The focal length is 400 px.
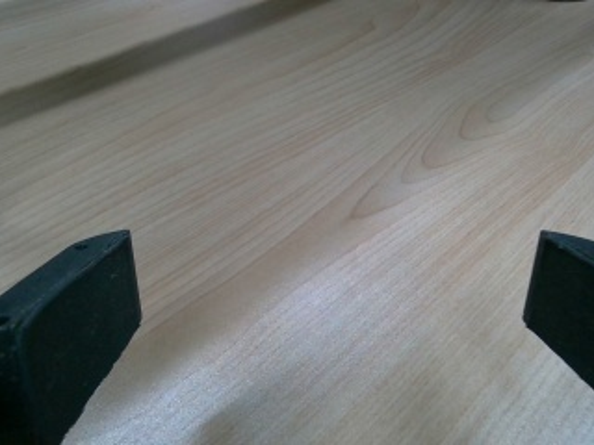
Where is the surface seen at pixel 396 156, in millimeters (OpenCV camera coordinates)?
(46, -30, 187)

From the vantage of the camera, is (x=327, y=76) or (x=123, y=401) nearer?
(x=123, y=401)

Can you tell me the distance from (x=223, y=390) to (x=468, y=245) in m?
0.10

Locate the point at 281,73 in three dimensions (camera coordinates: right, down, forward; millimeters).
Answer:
(-10, -91, 245)

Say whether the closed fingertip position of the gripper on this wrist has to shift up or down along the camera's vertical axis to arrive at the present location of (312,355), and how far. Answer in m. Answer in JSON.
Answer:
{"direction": "down", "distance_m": 0.033}

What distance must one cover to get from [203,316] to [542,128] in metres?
0.18

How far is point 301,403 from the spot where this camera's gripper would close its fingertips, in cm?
4.4

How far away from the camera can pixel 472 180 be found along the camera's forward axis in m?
0.17

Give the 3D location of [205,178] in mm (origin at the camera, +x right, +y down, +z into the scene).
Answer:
(-42, -20, 182)

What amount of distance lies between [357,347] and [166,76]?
207 mm

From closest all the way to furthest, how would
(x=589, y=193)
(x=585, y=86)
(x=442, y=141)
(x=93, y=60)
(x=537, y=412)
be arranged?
1. (x=537, y=412)
2. (x=589, y=193)
3. (x=442, y=141)
4. (x=585, y=86)
5. (x=93, y=60)

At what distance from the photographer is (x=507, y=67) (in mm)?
238

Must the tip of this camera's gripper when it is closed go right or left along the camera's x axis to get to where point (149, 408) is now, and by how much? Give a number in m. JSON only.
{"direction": "left", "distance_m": 0.050}

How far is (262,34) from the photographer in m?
0.29

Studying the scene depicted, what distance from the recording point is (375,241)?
153mm

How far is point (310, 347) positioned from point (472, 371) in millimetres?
48

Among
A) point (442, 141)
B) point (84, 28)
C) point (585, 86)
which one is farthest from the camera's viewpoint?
point (84, 28)

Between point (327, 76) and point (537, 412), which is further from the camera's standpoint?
point (327, 76)

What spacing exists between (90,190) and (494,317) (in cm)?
17.1

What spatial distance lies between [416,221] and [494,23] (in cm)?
20.5

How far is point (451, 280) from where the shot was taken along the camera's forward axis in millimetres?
140

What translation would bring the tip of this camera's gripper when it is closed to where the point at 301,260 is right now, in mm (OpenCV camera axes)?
(-6, 6, 35)

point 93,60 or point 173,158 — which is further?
point 93,60

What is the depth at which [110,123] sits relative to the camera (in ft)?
0.71

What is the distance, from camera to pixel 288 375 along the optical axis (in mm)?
119

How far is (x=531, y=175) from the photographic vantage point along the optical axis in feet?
0.57

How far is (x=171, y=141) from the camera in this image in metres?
0.20
